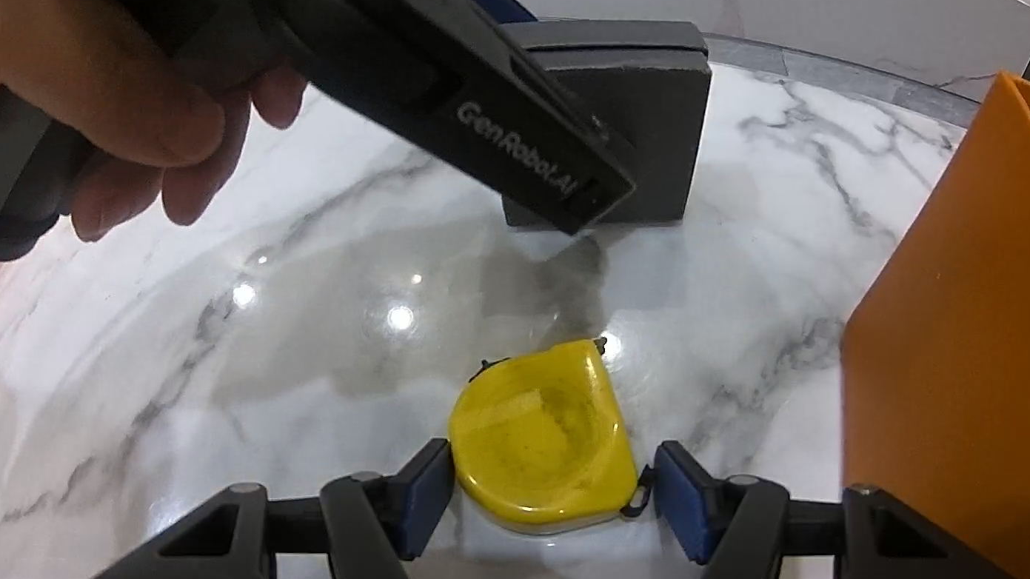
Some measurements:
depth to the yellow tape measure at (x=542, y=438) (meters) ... 0.130
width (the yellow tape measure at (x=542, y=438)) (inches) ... 1.6
